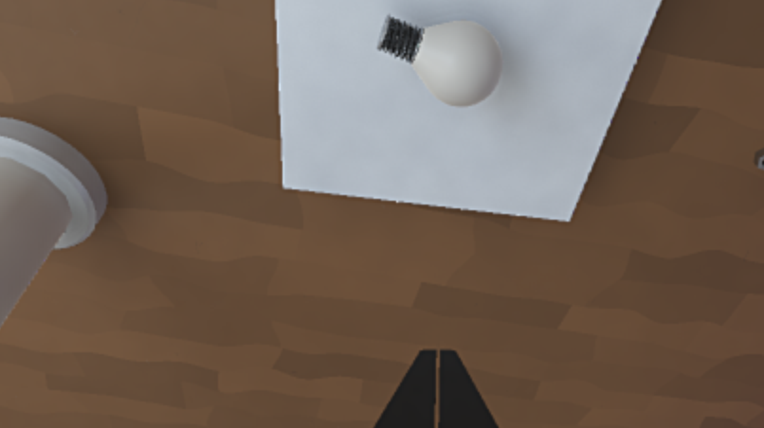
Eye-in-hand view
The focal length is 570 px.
**Euclidean distance, fingertips → the nut at x=763, y=156?**
~30.0 cm

**How far do I need to slide sideways to line up with the bulb at x=448, y=57?**
0.2 cm right

**Which way is the spot at x=309, y=224 from the fingertips, left or right, and how far?**
9.3 cm left

**What left-right shift would put the TCP in line with the spot at x=645, y=84?**
11.4 cm right

**How far in the gripper's pointing direction does the bulb at x=448, y=57 lie beyond the fingertips?**
~15.5 cm

